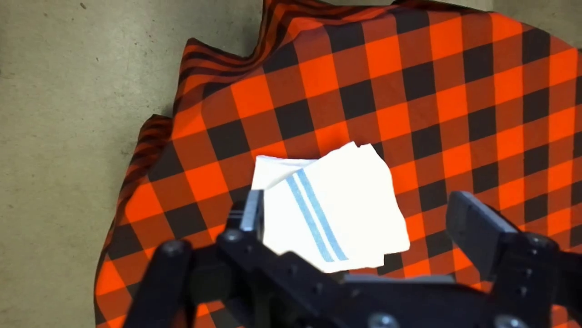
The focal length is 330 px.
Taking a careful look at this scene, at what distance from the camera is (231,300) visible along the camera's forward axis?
4.57 inches

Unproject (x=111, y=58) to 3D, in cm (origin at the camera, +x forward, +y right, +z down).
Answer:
(99.1, -53.2, -31.3)

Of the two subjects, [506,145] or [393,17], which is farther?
[506,145]

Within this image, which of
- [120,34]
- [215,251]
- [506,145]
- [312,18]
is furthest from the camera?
[120,34]

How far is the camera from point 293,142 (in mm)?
406

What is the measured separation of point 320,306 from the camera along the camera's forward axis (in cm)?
7.9

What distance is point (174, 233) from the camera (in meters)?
0.413

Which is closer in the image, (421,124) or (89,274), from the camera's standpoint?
(421,124)

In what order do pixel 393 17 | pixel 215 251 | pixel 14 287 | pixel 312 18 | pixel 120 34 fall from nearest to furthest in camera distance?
1. pixel 215 251
2. pixel 393 17
3. pixel 312 18
4. pixel 120 34
5. pixel 14 287

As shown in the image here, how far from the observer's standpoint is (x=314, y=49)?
378mm

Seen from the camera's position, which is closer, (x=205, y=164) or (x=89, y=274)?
(x=205, y=164)

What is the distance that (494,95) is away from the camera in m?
0.431

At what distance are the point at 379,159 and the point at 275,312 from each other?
0.343 metres

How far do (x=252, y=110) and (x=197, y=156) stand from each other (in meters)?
0.085

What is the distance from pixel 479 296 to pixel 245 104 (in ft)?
1.069

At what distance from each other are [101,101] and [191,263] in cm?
109.6

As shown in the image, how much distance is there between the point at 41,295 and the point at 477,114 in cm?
143.4

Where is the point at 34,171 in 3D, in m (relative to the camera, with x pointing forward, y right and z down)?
(1.048, -0.804, 0.022)

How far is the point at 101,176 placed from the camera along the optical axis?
3.585ft

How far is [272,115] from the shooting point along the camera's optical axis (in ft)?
1.284

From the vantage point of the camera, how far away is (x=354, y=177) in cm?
41.5

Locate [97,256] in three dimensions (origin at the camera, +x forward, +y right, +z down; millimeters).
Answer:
(1168, -675, 322)

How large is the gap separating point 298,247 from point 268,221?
5.5 centimetres
